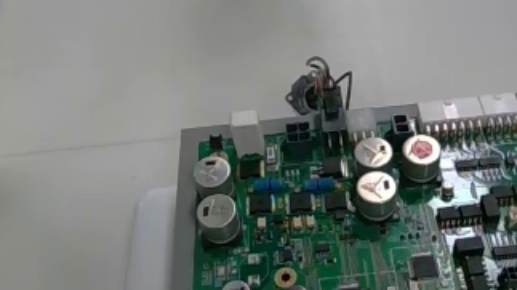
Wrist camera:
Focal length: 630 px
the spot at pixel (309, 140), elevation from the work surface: 6 inches.
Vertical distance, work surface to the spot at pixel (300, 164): 6 inches.
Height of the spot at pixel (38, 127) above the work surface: 0 inches.
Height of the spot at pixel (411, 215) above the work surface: 6 inches.
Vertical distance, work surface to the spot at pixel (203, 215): 6 inches.
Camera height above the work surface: 15 inches.
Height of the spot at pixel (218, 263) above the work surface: 6 inches.
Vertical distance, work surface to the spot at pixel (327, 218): 6 inches.
